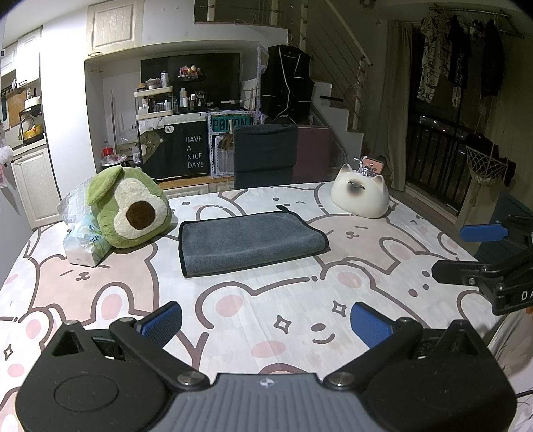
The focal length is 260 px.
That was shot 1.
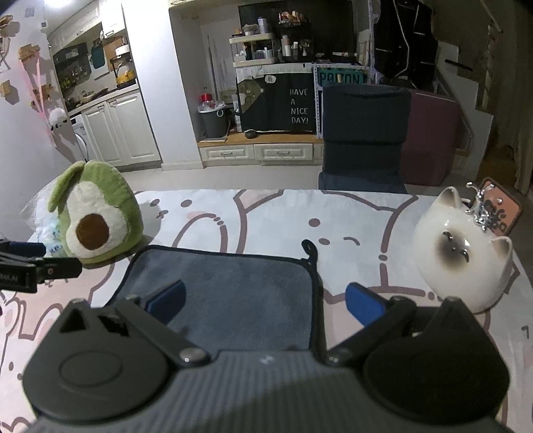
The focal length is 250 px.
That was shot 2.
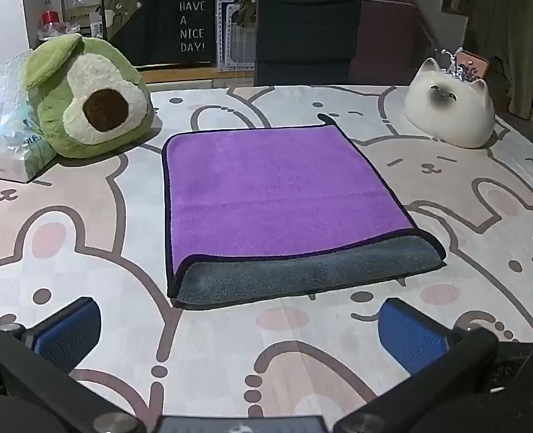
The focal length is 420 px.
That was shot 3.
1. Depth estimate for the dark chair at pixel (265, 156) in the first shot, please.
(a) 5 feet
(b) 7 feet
(a)
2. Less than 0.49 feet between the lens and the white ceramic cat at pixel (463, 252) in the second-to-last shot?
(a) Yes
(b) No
(b)
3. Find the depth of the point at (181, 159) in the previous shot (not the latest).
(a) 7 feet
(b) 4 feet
(a)
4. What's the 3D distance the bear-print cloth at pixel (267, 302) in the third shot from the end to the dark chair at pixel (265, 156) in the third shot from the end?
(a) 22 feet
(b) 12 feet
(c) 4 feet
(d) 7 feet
(c)
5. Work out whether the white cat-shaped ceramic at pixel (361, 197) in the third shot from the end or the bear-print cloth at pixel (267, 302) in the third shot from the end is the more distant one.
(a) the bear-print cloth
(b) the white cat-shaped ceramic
(b)
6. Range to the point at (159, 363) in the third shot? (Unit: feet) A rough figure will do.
1 foot.
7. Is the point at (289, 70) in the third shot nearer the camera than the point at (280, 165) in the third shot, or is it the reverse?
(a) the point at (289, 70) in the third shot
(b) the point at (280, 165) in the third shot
(b)
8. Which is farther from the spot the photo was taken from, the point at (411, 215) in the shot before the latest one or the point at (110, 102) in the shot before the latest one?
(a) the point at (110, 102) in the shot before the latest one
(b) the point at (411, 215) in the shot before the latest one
(a)
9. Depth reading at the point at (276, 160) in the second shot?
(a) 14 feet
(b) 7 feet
(b)
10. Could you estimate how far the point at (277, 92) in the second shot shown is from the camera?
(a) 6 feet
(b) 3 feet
(a)
